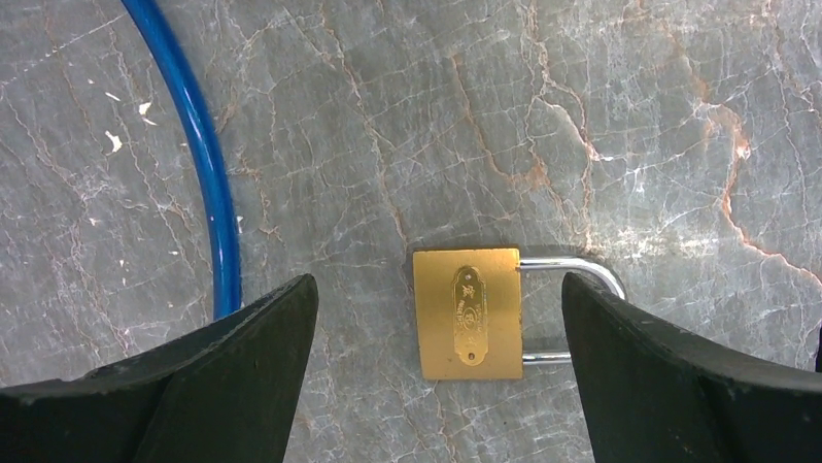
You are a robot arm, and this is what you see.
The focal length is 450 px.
The horizontal offset in the image from the tool tip to the padlock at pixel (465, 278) is 0.5 inches to the right.
